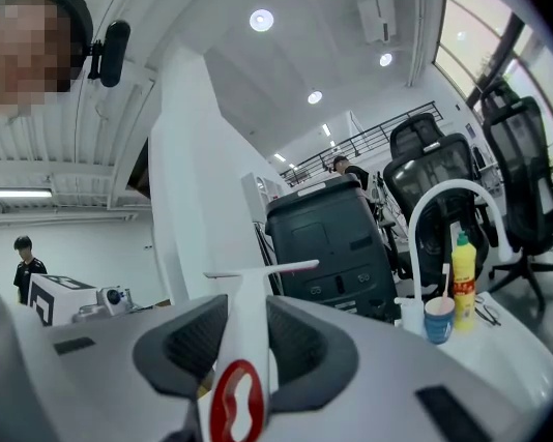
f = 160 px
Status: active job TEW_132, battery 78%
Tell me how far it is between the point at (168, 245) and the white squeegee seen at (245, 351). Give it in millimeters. 1340 mm
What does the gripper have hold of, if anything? A white and red squeegee-like tool
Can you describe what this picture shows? A wide-angle view of a bright white indoor workspace with a gripper in the foreground, a white sink-like basin with a tap, a big dark bin, black office chairs and a few people.
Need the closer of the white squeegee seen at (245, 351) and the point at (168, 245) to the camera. the white squeegee seen at (245, 351)
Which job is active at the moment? The active job is TEW_132.
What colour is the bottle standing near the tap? The bottle is yellow.
